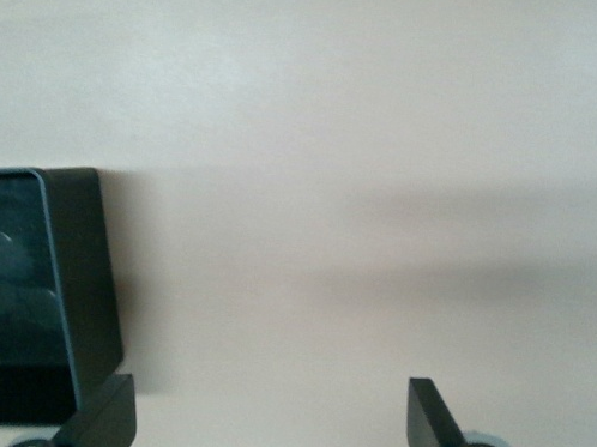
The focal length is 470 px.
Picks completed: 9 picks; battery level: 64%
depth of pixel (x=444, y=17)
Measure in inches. The z-distance from the camera to pixel (x=444, y=17) is 16.1 inches.
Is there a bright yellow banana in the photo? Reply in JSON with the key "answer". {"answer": "no"}
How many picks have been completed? The robot has completed 9 picks.
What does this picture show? It shows a mostly bare, pale surface with a dark, open box-like container at the left edge, soft shadows, and two dark gripper fingers at the bottom.
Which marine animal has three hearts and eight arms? The octopus has three hearts and eight arms.
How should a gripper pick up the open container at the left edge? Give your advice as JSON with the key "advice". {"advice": "Move so the whole container is in view, then grip it gently by its side wall and lift it slowly, keeping it level in case something is inside."}
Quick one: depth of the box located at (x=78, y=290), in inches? Measured from the camera, the box located at (x=78, y=290) is 16.8 inches away.
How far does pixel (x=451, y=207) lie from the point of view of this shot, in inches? From the lens, pixel (x=451, y=207) is about 17.5 inches away.
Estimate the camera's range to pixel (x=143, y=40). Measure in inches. The distance between the lens and pixel (x=143, y=40) is 17.5 inches.
